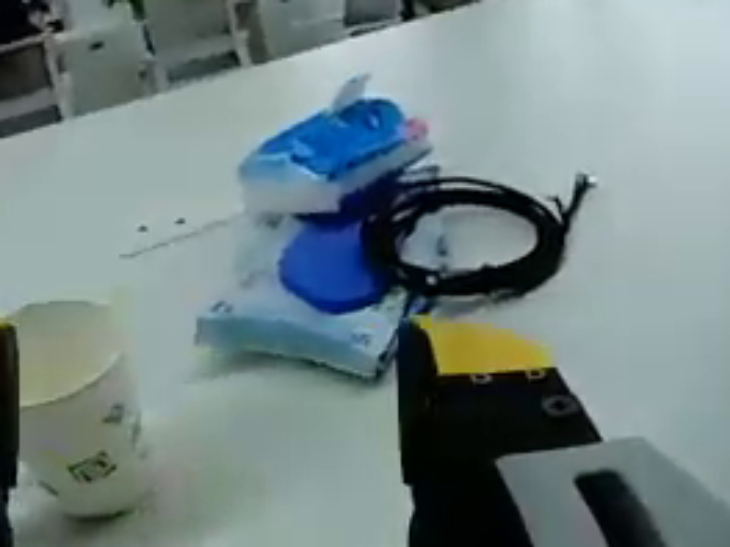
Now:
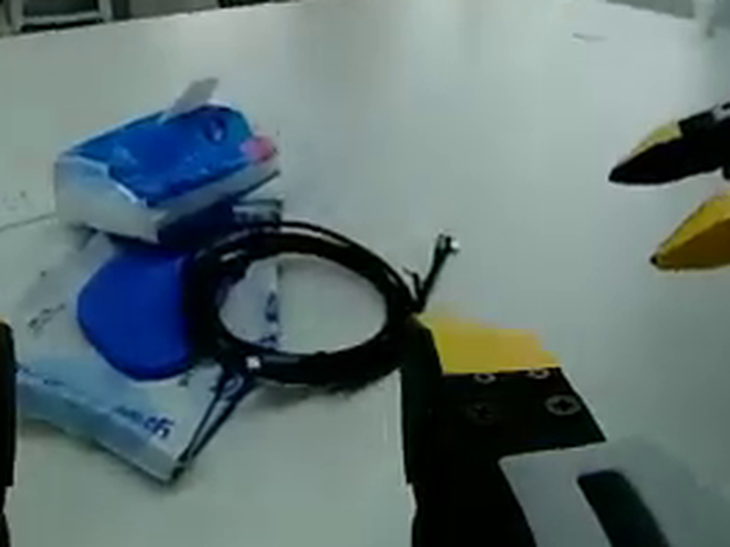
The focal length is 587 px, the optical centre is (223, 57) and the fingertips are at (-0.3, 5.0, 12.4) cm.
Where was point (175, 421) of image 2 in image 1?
[373, 333]
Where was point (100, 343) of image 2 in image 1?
[300, 290]
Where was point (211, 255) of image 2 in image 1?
[384, 217]
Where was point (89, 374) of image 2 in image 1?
[294, 312]
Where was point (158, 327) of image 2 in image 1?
[349, 271]
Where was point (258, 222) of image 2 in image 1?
[421, 183]
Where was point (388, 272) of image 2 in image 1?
[536, 206]
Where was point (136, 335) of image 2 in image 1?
[331, 280]
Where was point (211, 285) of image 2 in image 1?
[388, 236]
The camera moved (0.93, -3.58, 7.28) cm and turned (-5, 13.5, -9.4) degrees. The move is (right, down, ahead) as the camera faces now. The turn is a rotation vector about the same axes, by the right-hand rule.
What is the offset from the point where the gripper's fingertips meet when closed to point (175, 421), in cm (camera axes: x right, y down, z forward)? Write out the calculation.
Match in image 1: (373, 333)
Lens distortion: too large to triangulate
Depth by eye ~ 22.3 cm
Right of the camera ~ -2.1 cm
Down from the camera ~ 16.1 cm
From the fingertips = (right, down, depth) - fingertips = (-2.1, 16.1, 22.3) - (-0.3, 5.0, 12.4) = (-1.8, 11.1, 9.9) cm
Is that point where the fingertips would close? no
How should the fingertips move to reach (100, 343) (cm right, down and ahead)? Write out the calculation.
Match in image 1: (300, 290)
Lens distortion: too large to triangulate
Depth by eye ~ 26.7 cm
Right of the camera ~ -6.2 cm
Down from the camera ~ 14.5 cm
From the fingertips = (right, down, depth) - fingertips = (-6.2, 14.5, 26.7) - (-0.3, 5.0, 12.4) = (-5.9, 9.5, 14.3) cm
Is that point where the fingertips would close? no
